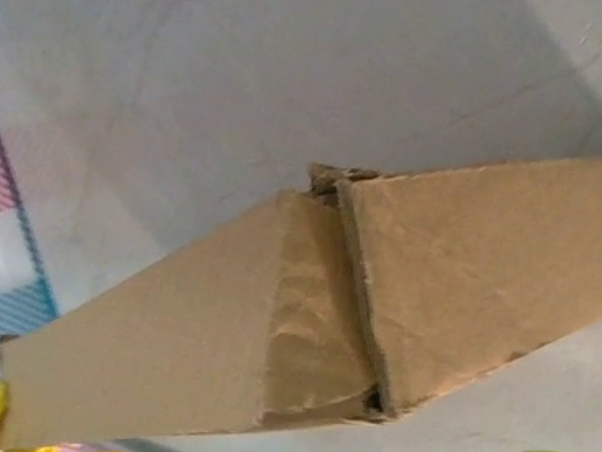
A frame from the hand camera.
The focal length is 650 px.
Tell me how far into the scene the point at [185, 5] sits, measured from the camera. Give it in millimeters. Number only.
393
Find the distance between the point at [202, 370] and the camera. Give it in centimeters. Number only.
14.7
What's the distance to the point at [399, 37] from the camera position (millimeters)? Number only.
294
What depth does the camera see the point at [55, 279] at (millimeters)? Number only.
671
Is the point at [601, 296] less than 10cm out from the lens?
no
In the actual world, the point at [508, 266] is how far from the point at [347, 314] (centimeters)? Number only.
5.6
